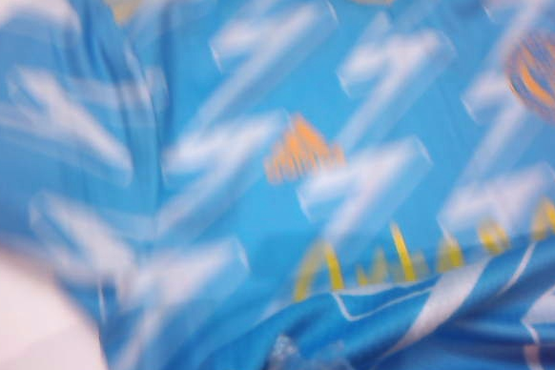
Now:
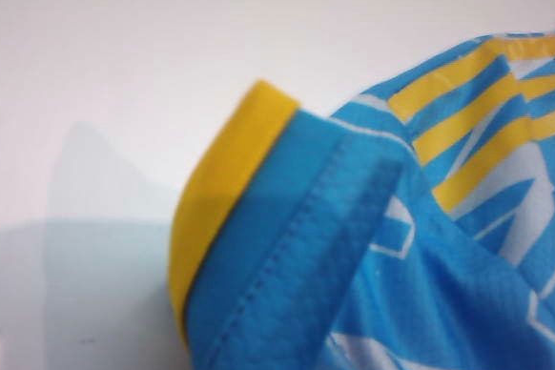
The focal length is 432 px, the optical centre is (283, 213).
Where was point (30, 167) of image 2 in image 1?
out of view
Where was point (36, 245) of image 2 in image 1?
out of view
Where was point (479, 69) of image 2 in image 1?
out of view
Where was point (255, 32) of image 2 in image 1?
out of view
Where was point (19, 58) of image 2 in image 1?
out of view
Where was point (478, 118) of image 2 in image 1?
out of view
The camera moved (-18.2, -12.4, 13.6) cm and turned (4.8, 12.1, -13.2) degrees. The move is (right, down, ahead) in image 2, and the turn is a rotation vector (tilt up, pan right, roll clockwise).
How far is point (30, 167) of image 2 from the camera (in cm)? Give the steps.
Match in image 1: out of view, so can't triangulate
Depth ≈ 10.9 cm
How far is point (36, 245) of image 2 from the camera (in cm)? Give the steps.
Match in image 1: out of view, so can't triangulate
Depth ≈ 10.4 cm
